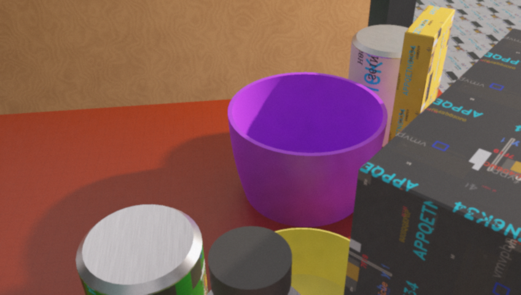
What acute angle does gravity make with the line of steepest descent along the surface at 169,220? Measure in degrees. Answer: 90
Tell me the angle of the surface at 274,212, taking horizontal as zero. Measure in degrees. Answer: 77
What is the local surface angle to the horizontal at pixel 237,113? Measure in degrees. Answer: 87
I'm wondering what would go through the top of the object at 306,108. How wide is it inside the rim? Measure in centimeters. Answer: 13
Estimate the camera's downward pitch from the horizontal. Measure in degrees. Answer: 35
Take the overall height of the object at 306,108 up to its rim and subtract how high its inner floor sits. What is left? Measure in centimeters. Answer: 8
